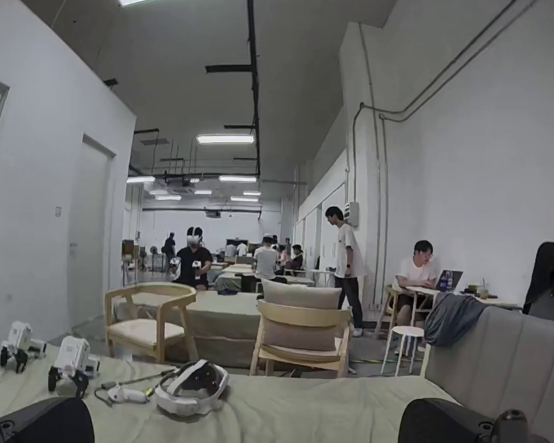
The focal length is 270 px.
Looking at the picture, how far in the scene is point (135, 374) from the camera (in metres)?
0.820

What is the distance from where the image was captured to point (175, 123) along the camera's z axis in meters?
8.208

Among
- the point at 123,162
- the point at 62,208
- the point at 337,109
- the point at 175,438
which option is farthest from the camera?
the point at 337,109

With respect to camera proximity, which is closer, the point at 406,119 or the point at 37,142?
the point at 37,142

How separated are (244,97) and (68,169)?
5696 mm

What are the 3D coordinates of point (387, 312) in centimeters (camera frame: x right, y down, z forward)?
(136.3, 104.5, 298.4)

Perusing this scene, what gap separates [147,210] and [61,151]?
227.81 inches

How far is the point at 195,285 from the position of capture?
329.5 centimetres

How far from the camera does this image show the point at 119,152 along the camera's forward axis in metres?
3.387

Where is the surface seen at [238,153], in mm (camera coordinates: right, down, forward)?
(-1185, -2201, 8567)

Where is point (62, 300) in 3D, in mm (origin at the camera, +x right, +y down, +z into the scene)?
(-2237, 726, 2133)

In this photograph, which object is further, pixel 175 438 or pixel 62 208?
pixel 62 208

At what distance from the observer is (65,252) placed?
7.407ft

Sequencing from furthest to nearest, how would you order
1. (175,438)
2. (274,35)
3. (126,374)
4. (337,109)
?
(337,109) > (274,35) > (126,374) > (175,438)

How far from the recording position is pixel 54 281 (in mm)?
2032

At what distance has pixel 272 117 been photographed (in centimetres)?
796.9

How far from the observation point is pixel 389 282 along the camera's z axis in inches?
143.63

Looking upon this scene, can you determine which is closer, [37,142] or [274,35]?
[37,142]

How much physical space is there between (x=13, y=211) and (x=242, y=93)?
20.970 ft

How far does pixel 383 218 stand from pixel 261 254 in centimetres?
229.9

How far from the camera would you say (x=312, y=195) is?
765.3cm

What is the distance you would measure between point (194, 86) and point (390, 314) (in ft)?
21.994

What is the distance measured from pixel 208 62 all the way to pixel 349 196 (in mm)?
4289
